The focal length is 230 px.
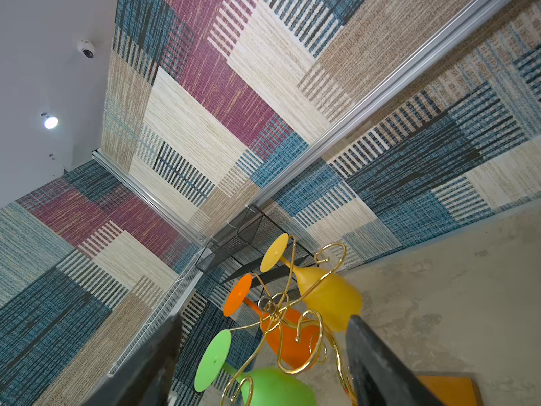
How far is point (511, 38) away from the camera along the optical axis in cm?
38.4

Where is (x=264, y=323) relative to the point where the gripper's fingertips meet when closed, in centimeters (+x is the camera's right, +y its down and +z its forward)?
(-0.5, 11.7, 24.4)

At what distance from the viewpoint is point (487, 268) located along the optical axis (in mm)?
463

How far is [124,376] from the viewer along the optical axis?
0.062 meters

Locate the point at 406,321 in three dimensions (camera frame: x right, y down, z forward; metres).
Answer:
(0.299, 0.244, 0.513)

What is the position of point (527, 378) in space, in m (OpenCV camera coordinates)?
(0.362, 0.231, 0.336)

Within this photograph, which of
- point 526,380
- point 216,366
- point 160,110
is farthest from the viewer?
point 160,110

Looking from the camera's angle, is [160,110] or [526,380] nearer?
[526,380]

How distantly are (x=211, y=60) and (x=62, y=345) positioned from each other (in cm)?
81.4

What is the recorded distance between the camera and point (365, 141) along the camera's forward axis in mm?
554

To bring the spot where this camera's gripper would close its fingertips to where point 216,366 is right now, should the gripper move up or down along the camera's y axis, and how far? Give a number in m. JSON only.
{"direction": "down", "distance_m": 0.152}

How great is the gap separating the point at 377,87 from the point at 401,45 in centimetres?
9.7

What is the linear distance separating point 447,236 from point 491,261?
0.113 meters

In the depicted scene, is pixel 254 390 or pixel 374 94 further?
pixel 374 94

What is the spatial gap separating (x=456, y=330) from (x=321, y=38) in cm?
58.0

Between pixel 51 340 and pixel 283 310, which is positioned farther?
pixel 51 340

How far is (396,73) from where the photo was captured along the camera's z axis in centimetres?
38.9

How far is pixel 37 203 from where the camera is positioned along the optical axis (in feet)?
2.331

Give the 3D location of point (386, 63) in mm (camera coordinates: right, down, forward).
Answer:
(228, -255, 451)

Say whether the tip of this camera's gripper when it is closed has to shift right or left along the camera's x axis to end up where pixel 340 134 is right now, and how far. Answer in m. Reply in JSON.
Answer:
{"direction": "right", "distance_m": 0.151}

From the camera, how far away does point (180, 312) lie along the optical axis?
83.6cm

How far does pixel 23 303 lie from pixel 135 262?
11.28 inches

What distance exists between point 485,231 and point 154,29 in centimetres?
86.9

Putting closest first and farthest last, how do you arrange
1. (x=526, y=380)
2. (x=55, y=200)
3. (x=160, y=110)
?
(x=526, y=380)
(x=160, y=110)
(x=55, y=200)

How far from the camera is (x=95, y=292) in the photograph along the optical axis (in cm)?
70.7

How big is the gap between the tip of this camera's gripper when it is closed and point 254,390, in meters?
0.297

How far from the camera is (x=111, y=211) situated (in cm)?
83.6
